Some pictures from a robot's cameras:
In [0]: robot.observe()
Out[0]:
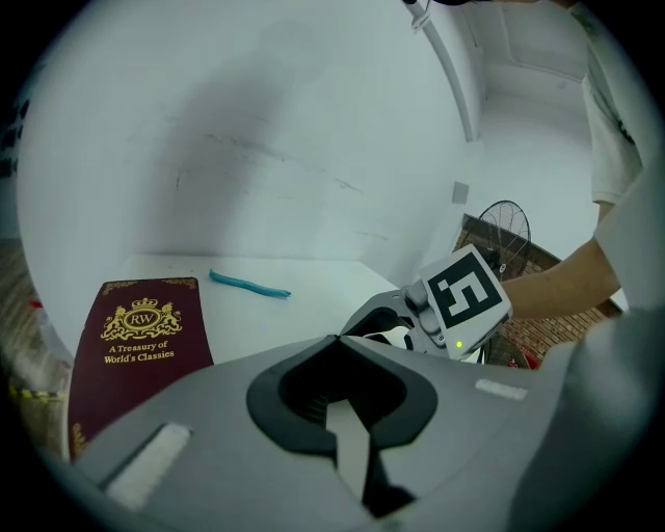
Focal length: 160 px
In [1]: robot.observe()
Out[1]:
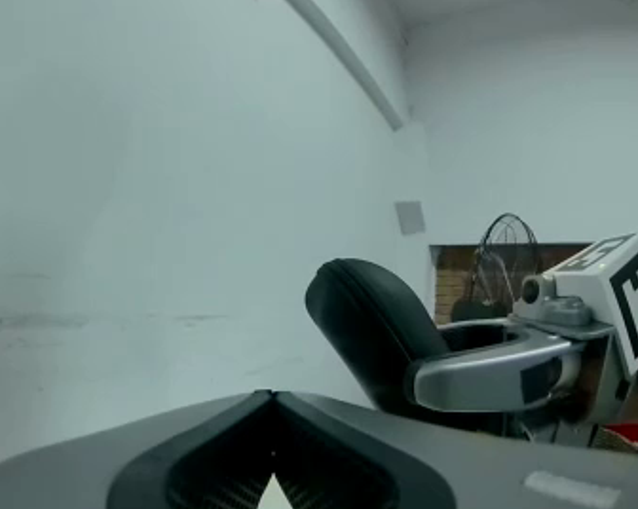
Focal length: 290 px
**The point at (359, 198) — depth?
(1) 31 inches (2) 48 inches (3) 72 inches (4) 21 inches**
2

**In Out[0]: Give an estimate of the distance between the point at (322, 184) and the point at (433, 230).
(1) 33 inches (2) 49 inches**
2

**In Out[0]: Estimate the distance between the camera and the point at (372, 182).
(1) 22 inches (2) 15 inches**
1

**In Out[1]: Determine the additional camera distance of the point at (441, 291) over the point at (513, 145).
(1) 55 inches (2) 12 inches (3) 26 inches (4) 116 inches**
2

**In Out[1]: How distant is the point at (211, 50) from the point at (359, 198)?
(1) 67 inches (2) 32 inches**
2

